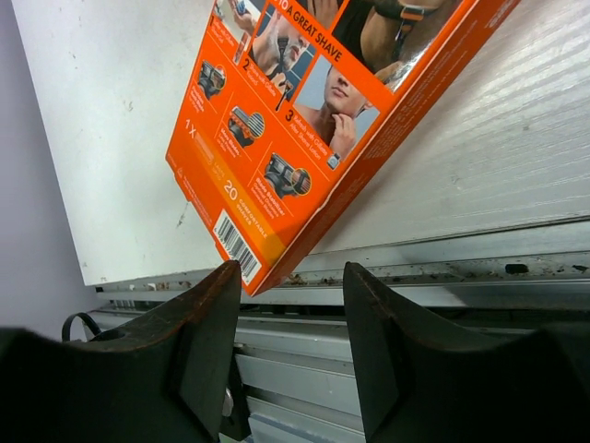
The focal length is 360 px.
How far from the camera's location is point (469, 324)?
0.451 ft

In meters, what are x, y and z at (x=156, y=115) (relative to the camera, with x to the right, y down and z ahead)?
(-0.099, -0.076, 0.261)

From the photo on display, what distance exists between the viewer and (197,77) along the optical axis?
0.171 meters

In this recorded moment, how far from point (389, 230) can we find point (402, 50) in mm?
68

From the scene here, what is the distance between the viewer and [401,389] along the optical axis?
2.66 inches

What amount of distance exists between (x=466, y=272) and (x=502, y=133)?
0.052 m

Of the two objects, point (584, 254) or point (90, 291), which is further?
point (90, 291)

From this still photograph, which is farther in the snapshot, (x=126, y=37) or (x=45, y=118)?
(x=45, y=118)

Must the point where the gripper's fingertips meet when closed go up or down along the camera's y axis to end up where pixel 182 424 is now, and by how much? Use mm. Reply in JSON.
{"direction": "down", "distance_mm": 24}

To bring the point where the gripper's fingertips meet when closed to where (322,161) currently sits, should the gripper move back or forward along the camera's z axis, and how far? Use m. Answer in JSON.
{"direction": "back", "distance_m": 0.023}

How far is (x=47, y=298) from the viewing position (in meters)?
0.503

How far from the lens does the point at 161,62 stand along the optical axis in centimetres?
24.2

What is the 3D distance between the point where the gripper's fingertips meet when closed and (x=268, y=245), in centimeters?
1.2

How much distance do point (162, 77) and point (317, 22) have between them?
6.38 inches

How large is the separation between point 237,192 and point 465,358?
133 mm

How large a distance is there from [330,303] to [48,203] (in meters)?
0.503

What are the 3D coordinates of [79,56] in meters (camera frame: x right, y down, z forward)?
(-0.208, -0.159, 0.350)

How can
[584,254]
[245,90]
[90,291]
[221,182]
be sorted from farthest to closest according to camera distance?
[90,291] > [221,182] > [245,90] > [584,254]

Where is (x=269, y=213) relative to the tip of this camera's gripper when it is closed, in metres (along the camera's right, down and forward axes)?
(-0.007, -0.021, 0.001)

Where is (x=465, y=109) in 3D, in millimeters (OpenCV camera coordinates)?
(55, -35, 115)

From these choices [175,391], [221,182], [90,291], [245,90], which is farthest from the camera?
[90,291]

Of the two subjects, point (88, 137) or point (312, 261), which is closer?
point (312, 261)

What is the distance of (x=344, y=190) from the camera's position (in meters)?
0.134

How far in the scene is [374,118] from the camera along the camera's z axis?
0.361 ft

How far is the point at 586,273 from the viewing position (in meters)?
0.106

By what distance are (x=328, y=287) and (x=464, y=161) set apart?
9.5 centimetres

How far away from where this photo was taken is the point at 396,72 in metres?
0.102
